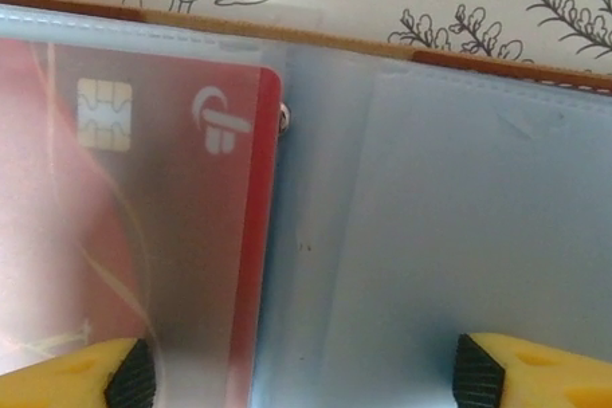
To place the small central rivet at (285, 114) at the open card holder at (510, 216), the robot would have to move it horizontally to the right in the image.
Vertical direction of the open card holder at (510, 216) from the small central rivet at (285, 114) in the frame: down
